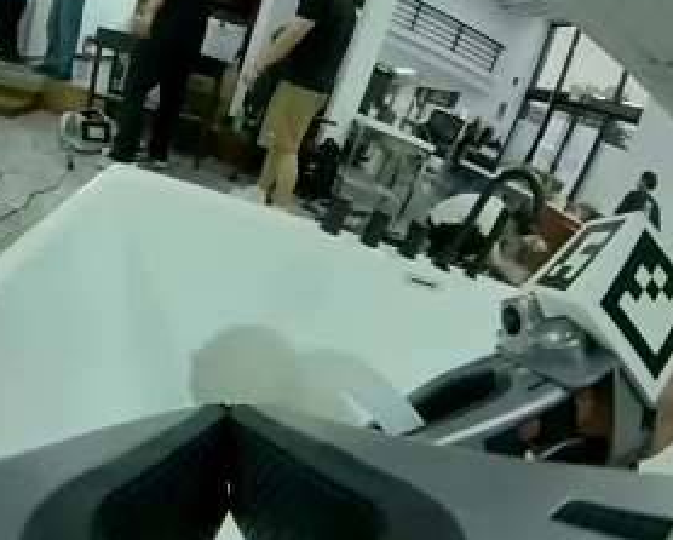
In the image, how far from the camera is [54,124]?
2117 millimetres

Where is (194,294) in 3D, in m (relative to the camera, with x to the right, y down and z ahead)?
(-0.295, 0.056, 0.736)

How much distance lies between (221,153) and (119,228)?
101.66 inches

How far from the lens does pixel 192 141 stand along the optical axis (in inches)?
108.63

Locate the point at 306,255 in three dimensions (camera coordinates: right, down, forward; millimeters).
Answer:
(-62, -30, 782)

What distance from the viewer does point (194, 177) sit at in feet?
7.722

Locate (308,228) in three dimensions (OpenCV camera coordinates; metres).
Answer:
(-0.056, -0.086, 0.769)

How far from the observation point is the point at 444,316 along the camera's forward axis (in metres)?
0.935

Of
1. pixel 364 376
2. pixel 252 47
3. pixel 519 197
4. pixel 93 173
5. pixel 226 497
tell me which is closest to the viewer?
pixel 226 497

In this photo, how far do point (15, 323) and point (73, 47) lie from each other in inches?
138.64

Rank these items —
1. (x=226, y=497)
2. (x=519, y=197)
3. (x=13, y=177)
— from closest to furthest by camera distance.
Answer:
(x=226, y=497), (x=13, y=177), (x=519, y=197)

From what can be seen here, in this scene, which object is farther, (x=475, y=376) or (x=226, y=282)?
(x=226, y=282)

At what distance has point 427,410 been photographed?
0.241m

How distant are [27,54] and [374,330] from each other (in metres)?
4.627

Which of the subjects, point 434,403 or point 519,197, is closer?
point 434,403

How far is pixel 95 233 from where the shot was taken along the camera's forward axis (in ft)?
1.640

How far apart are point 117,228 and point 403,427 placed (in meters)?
0.602

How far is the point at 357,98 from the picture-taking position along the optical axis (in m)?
3.001

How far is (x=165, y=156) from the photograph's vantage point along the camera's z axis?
2.282m

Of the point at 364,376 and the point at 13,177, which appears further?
the point at 13,177

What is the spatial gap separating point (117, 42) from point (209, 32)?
2.318 feet

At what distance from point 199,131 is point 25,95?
1.573m

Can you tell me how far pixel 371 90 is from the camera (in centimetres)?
330.2
